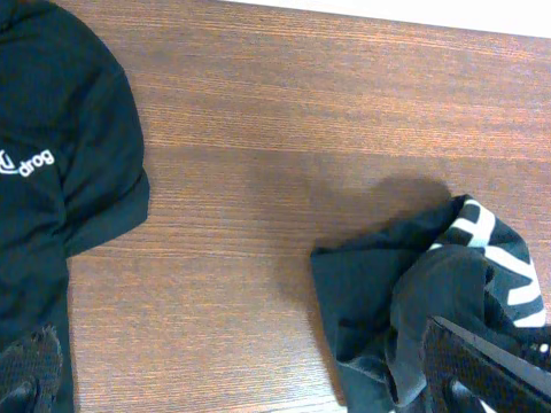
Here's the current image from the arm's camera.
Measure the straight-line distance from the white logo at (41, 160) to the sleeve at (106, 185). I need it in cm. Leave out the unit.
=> 5
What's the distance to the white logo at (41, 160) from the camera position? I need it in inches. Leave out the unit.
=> 12
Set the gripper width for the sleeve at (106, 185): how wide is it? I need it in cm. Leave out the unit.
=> 6
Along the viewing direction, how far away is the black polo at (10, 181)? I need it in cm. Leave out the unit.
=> 31
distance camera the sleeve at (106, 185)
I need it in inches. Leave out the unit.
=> 13
